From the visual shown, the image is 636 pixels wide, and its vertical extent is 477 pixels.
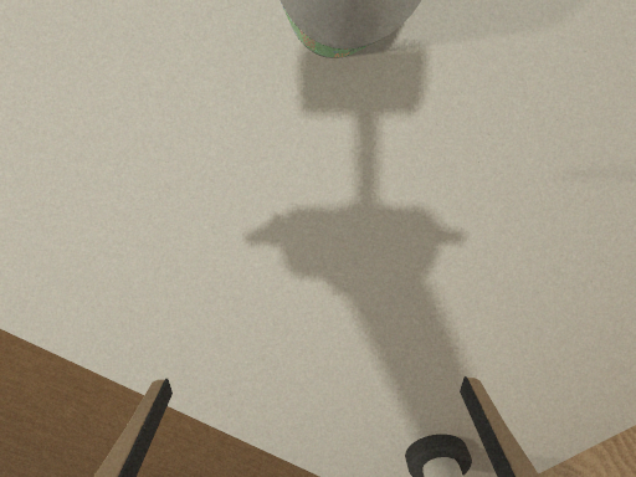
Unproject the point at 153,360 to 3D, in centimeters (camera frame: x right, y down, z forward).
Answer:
(-19.5, 14.5, 38.4)

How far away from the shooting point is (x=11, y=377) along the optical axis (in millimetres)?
1532

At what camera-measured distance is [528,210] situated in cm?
30.4

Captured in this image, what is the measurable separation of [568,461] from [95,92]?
2.449 feet

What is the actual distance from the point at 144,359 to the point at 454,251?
1.212 ft

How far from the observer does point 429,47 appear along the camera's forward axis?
0.243 metres

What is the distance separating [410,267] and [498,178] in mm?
115

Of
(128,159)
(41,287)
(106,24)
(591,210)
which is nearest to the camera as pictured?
(106,24)

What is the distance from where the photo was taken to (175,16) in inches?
9.14

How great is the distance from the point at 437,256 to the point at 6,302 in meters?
0.453

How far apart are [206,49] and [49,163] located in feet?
0.559

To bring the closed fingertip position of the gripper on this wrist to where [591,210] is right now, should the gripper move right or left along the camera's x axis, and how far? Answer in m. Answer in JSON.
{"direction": "right", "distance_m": 0.258}

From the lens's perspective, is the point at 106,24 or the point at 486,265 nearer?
the point at 106,24

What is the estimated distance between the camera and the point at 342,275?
0.334m

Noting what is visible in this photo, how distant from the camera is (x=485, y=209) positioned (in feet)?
0.993

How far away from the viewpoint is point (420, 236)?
31.5 centimetres

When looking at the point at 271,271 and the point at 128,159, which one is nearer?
the point at 128,159

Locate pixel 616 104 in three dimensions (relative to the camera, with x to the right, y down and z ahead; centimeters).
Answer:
(24.2, -10.8, 26.3)

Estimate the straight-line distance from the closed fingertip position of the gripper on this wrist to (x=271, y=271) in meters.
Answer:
0.232

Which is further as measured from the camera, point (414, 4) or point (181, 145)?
point (181, 145)

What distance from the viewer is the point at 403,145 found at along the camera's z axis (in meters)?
0.275

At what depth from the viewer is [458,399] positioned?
0.423 metres

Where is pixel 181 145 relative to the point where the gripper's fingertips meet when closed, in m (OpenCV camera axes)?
(-0.114, -0.125, 0.169)

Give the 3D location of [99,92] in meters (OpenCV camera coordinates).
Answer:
(-0.171, -0.114, 0.254)

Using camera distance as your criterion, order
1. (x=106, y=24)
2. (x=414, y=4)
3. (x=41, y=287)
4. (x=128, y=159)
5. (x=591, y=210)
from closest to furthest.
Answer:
(x=414, y=4)
(x=106, y=24)
(x=128, y=159)
(x=591, y=210)
(x=41, y=287)

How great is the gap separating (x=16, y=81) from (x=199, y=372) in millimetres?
330
